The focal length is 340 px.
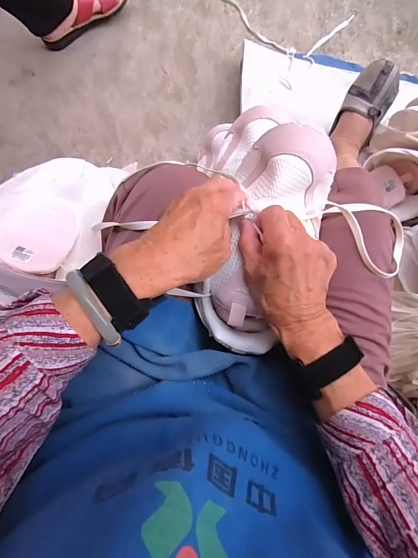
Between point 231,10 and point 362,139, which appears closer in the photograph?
point 362,139

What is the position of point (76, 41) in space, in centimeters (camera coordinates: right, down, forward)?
(-32.6, -58.4, 81.9)

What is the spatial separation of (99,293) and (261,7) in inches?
36.68

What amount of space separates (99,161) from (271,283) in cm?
64.2

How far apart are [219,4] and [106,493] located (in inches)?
40.64

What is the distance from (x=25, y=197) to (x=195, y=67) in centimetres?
57.2

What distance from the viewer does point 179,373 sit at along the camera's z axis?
13.81 inches

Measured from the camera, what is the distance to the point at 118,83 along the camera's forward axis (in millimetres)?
805

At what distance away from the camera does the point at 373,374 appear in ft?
1.209

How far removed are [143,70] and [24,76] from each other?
0.999 feet

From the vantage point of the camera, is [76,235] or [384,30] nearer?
[76,235]

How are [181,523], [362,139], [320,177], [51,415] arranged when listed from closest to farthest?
[181,523] → [51,415] → [320,177] → [362,139]

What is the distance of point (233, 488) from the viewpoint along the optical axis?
0.254 metres

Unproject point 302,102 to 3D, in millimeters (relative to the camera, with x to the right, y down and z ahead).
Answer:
(221, -417, 788)

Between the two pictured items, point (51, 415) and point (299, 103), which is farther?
point (299, 103)

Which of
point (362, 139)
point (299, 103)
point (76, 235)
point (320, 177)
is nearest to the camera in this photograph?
point (320, 177)

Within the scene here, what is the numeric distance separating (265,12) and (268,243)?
2.741 ft

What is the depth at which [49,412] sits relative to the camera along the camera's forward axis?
0.261 m

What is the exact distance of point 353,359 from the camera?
302mm

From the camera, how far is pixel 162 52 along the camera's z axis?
81.2 centimetres

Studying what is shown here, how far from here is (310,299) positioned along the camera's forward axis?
0.302 metres

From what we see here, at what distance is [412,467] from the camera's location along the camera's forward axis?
0.823 feet

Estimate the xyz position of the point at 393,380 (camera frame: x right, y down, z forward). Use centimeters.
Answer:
(30.9, 17.0, 58.5)
